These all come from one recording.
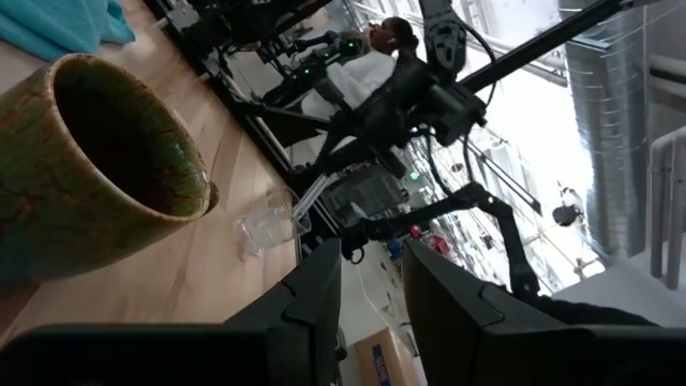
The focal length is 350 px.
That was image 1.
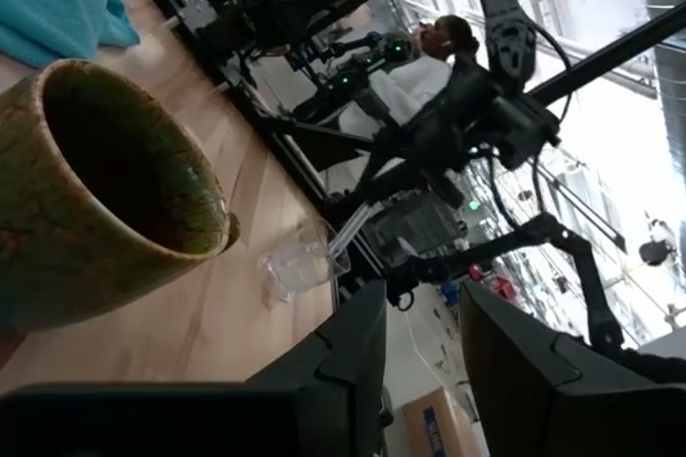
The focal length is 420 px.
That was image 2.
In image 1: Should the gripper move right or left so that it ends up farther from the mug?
right

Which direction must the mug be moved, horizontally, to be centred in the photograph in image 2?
right

